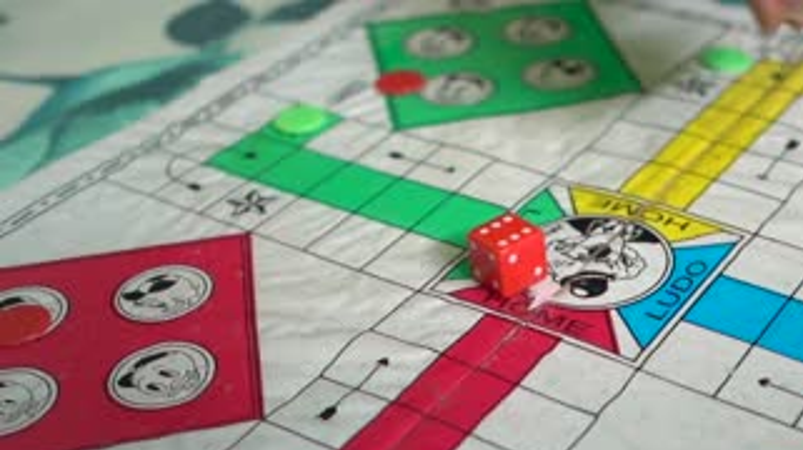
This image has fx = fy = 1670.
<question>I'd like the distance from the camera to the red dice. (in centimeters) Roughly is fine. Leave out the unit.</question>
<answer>39</answer>
